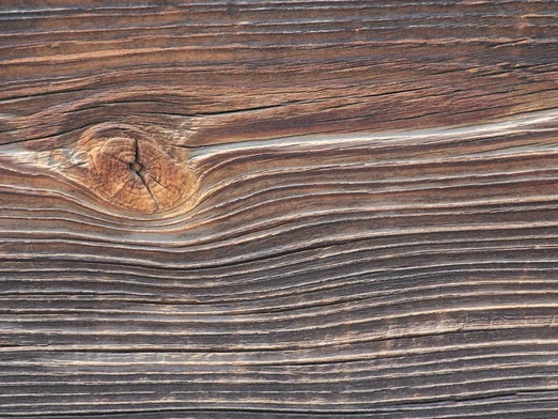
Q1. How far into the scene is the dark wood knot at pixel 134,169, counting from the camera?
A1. ~287 mm

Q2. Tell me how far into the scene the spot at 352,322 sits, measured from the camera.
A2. ~305 mm

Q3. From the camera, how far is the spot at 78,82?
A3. ~280 mm

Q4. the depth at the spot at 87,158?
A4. ~286 mm

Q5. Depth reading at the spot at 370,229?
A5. ~297 mm

